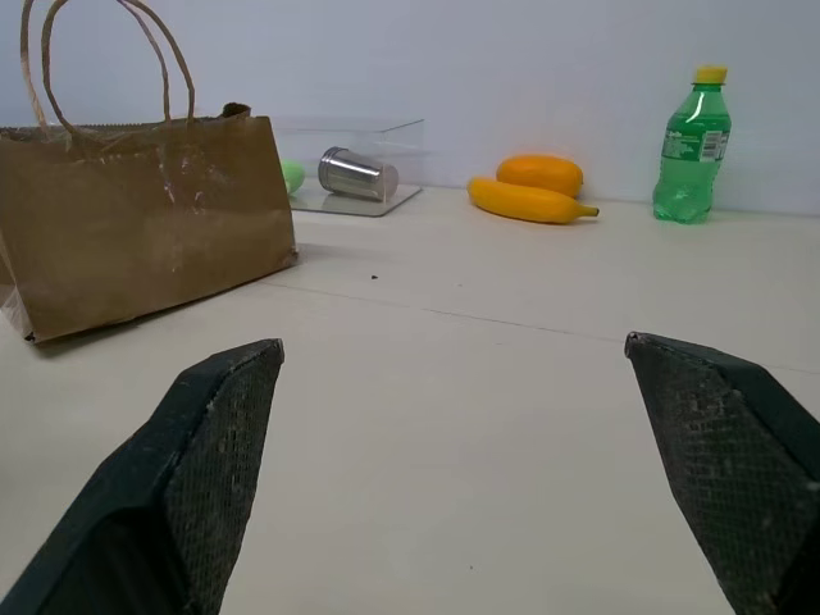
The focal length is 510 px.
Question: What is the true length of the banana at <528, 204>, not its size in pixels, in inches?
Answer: Approximately 6.0 inches.

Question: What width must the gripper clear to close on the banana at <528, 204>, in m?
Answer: Around 0.037 meters, I'd say.

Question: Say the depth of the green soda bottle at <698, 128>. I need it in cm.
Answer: Roughly 52.2 centimeters.

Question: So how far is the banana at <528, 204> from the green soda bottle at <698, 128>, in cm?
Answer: roughly 18.8 centimeters

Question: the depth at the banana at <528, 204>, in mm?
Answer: About 563 millimeters.

